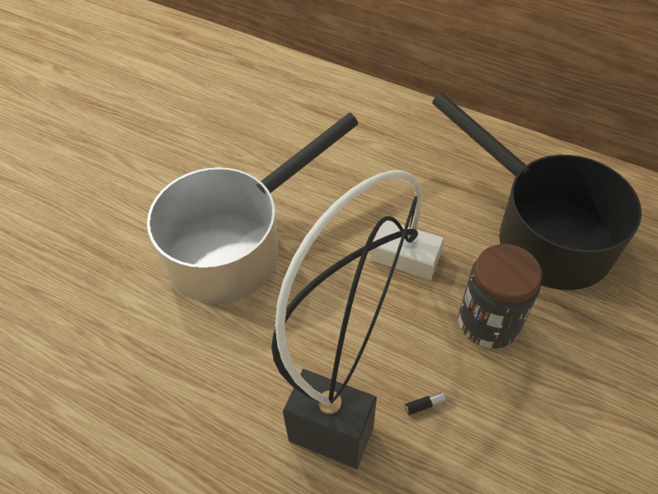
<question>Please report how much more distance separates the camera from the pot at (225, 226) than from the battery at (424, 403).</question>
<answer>~178 mm</answer>
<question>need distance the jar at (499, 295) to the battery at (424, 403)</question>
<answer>~162 mm</answer>
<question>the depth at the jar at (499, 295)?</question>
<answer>~736 mm</answer>
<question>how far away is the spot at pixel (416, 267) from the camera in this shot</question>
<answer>~886 mm</answer>
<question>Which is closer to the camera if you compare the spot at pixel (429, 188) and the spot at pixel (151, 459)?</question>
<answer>the spot at pixel (151, 459)</answer>
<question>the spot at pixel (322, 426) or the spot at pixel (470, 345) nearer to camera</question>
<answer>the spot at pixel (322, 426)</answer>
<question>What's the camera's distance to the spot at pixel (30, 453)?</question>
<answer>~766 mm</answer>
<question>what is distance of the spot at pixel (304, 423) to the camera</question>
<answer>~691 mm</answer>
